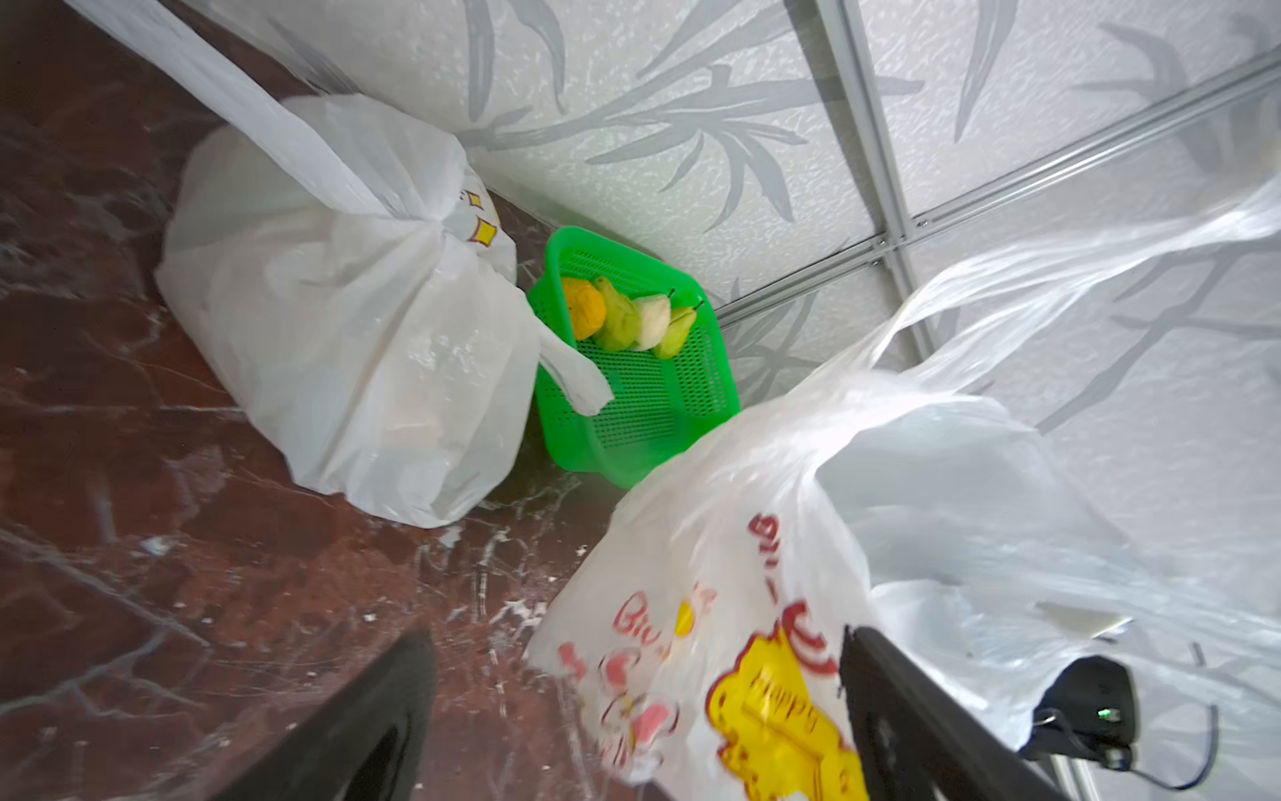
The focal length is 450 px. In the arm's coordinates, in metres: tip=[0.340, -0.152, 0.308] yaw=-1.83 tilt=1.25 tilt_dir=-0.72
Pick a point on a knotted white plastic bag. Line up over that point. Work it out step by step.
Knotted white plastic bag: pixel (335, 276)
Spot straight below the gripper: (212, 673)
Error right in the picture ~ -0.043 m (measured parallel to the ground, though from here the point appears right of the landing spot)
Error up in the picture ~ 0.177 m
Picture right, in the arm's axes = (cos(yaw), sin(yaw)) = (cos(-1.83), sin(-1.83)) = (-0.256, -0.967)
Picture up, in the arm's axes = (-sin(yaw), cos(yaw)) = (0.967, -0.256)
Move = error right * picture right + error up * picture up = -0.043 * (-0.256, -0.967) + 0.177 * (0.967, -0.256) = (0.182, -0.004) m
Target = tip + move = (0.340, -0.152) + (0.182, -0.004) = (0.522, -0.156) m
Length of the move = sqrt(0.182**2 + (-0.004)**2) = 0.182 m
Lined up to begin with (within 0.02 m)? 0.182 >= 0.02, so no
